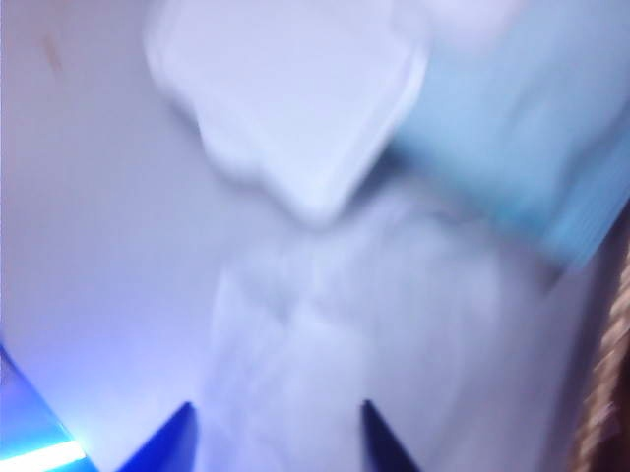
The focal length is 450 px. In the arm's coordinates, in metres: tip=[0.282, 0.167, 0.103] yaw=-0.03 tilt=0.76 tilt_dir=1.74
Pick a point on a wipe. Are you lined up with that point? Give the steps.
Wipe: at (325, 324)
Going straight down, the gripper lands at: (338, 369)
Offset right in the picture: about -0.005 m
Offset up in the picture: about 0.017 m
Picture right, in the arm's axes = (cos(yaw), sin(yaw)) = (cos(-0.03), sin(-0.03)) = (1.000, -0.030)
Picture up, in the arm's axes = (-sin(yaw), cos(yaw)) = (0.030, 1.000)
Move = offset right * picture right + offset up * picture up = -0.005 * (1.000, -0.030) + 0.017 * (0.030, 1.000) = (-0.004, 0.017) m
Goal = tip + move = (0.282, 0.167) + (-0.004, 0.017) = (0.278, 0.184) m
Distance to move = sqrt((-0.004)^2 + 0.017^2) = 0.017 m
Lined up (within 0.02 m)? 0.017 < 0.02, so yes
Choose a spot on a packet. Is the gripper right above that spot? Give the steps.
Packet: at (513, 147)
Going straight down, the gripper lands at: (338, 369)
Offset right in the picture: about 0.058 m
Offset up in the picture: about 0.069 m
Picture right, in the arm's axes = (cos(yaw), sin(yaw)) = (cos(-0.03), sin(-0.03)) = (1.000, -0.030)
Picture up, in the arm's axes = (-sin(yaw), cos(yaw)) = (0.030, 1.000)
Move = offset right * picture right + offset up * picture up = 0.058 * (1.000, -0.030) + 0.069 * (0.030, 1.000) = (0.060, 0.067) m
Goal = tip + move = (0.282, 0.167) + (0.060, 0.067) = (0.342, 0.234) m
Distance to move = sqrt(0.060^2 + 0.067^2) = 0.090 m
Lined up (within 0.02 m)? 0.090 >= 0.02, so no
